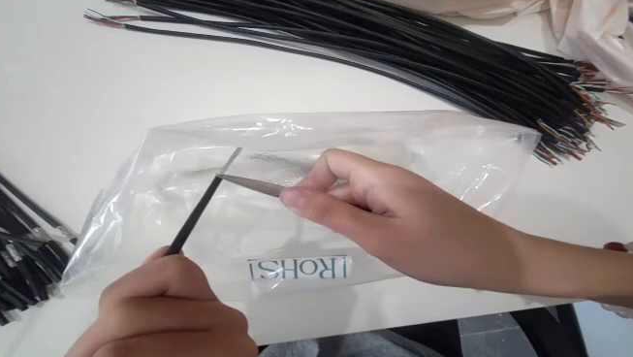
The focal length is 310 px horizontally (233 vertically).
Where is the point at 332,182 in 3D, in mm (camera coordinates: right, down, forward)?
(8, 3, 162)

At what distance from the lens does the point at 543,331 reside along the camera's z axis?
1.279ft

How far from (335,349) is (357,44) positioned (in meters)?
0.432

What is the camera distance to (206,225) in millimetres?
253

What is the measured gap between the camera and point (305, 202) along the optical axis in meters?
0.145

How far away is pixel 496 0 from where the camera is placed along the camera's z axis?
347mm

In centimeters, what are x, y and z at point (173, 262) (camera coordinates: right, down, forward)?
(-5.3, 4.1, 11.1)

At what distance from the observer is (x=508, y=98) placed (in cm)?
32.1

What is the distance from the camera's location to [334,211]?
13.9cm

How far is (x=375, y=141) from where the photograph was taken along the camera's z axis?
7.60 inches

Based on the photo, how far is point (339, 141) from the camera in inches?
7.51

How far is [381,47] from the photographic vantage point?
0.309m

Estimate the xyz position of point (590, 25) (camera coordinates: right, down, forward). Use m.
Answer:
(0.278, -0.205, 0.327)

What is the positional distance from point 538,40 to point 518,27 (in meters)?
0.032
